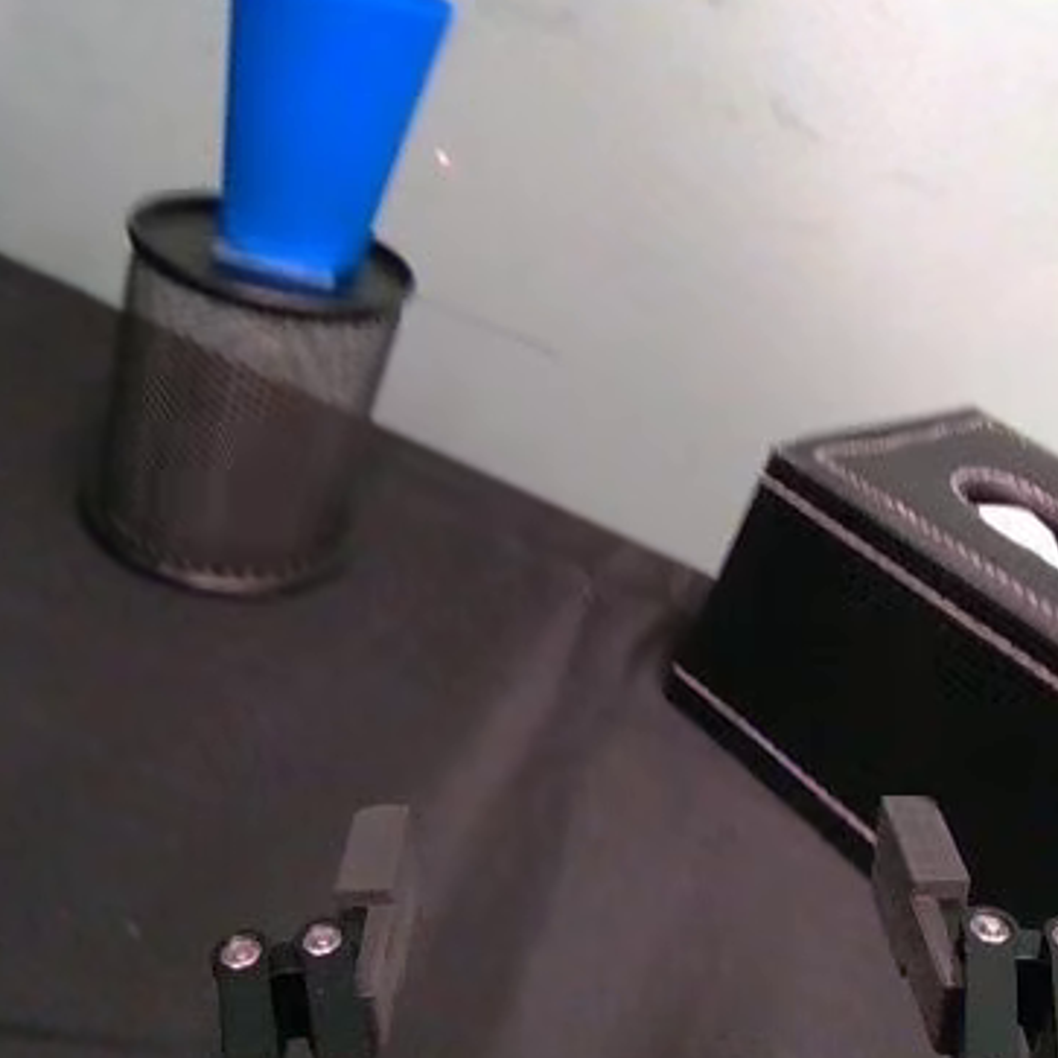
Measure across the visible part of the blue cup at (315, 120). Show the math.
True span ~ 4.8 cm
Edge pixels: (229, 92), (398, 148)
Apparent span = sqrt((398 - 229)**2 + (148 - 92)**2) = 178 px
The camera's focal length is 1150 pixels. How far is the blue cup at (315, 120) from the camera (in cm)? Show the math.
Depth = focal length * true span / apparent span = 1150 * 4.8 / 178 = 31.0 cm
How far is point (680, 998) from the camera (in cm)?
27.1
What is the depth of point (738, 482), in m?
0.710
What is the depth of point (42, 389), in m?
0.418
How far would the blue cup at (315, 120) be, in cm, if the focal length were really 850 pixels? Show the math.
Depth = focal length * true span / apparent span = 850 * 4.8 / 178 = 22.9 cm
